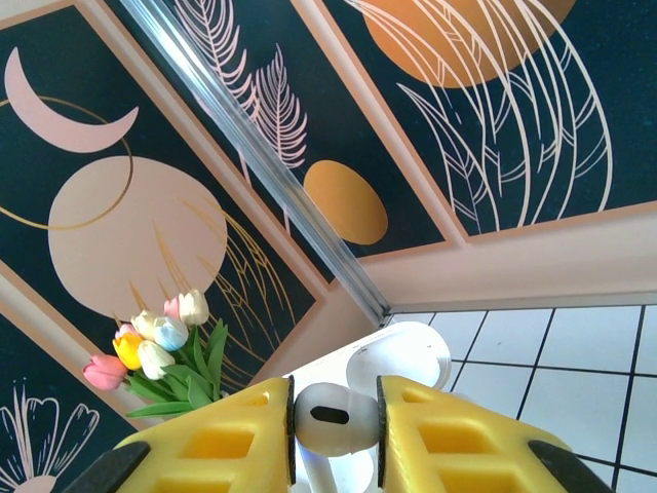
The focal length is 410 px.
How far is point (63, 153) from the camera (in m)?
0.562
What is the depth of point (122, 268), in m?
0.586
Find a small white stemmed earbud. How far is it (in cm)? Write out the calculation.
Pixel: (336, 418)
Opposite edges: (336, 385), (336, 456)
Apparent size = 456 - 385 = 71 px
Physical size: about 1.4 cm
Depth = focal length * physical size / apparent size = 410 * 1.4 / 71 = 8.1 cm
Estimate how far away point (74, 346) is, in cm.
53.6
